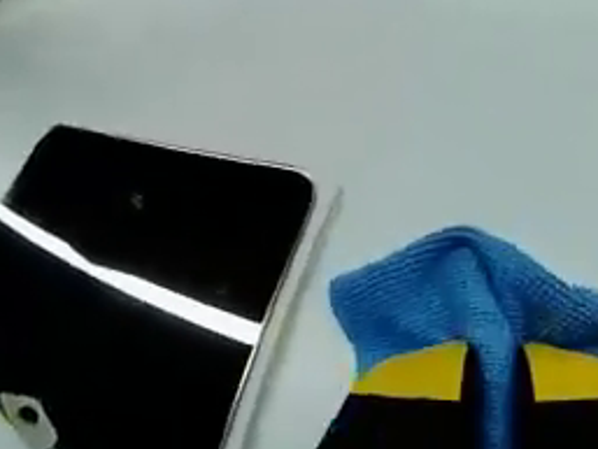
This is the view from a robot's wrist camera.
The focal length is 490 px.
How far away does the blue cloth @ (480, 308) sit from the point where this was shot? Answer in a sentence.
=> The blue cloth @ (480, 308) has a depth from the camera of 11 cm.
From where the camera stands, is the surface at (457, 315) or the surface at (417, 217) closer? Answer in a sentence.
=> Comparing the surface at (457, 315) with the surface at (417, 217), the nearer to the camera is the surface at (457, 315).
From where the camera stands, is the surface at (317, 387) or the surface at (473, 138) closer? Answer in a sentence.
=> Comparing how far the surface at (317, 387) and the surface at (473, 138) are from the camera, the nearer is the surface at (317, 387).
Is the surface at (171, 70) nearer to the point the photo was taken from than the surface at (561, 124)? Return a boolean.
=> false
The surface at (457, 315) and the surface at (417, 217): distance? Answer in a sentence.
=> The surface at (417, 217) lies at a distance from the surface at (457, 315) of about 6 cm.
